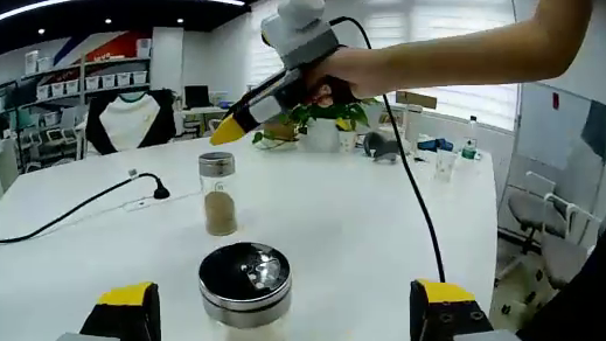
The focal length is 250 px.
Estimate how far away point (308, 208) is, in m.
0.48
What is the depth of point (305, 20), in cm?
20.8
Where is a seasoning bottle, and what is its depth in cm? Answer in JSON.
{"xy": [215, 165], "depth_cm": 33.9}
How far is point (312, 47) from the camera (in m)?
0.23
